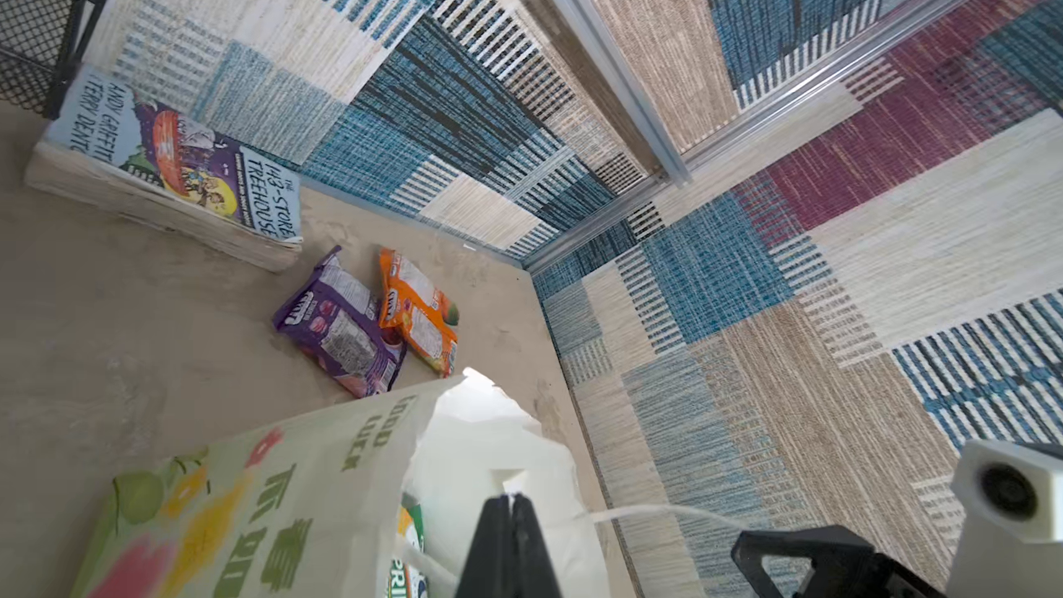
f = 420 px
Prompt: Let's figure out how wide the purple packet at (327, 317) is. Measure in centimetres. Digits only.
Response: 14

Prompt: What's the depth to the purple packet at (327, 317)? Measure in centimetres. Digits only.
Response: 43

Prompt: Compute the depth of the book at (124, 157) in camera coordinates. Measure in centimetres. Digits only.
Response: 35

